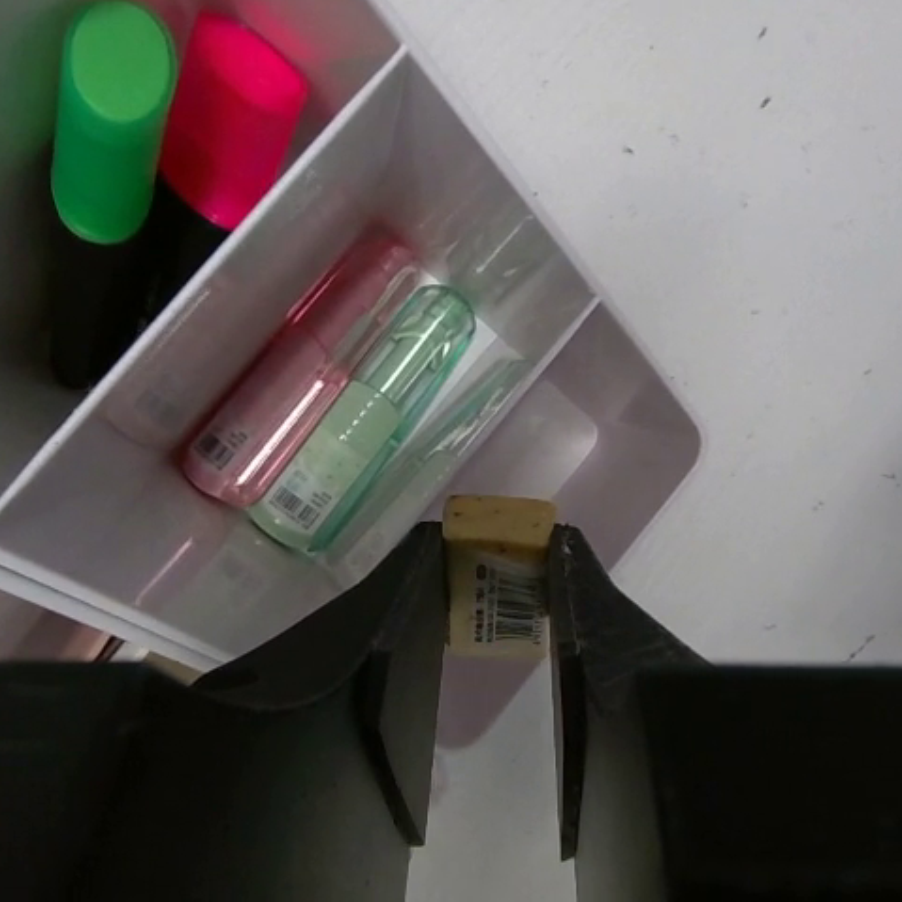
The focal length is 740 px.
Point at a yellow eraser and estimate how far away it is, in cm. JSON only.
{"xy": [496, 535], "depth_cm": 13.6}
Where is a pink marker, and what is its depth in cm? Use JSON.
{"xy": [270, 413], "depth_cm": 19.5}
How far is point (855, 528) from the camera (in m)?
0.265
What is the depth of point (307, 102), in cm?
14.8
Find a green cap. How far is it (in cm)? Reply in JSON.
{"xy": [119, 53], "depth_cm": 11.3}
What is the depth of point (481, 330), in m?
0.223
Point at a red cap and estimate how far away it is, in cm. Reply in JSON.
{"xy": [241, 96], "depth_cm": 13.6}
